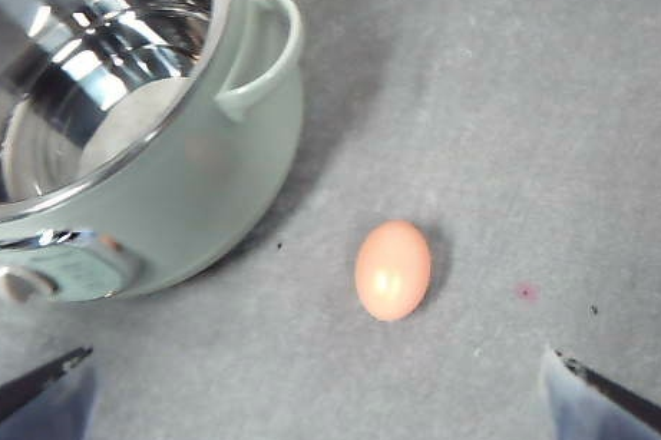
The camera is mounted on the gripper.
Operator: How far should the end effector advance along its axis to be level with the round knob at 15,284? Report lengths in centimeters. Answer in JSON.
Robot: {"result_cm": 20.9}
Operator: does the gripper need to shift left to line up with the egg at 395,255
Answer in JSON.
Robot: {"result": false}
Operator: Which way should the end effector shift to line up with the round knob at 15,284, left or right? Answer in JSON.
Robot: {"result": "left"}
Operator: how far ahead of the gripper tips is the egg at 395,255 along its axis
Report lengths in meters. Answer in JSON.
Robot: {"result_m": 0.217}
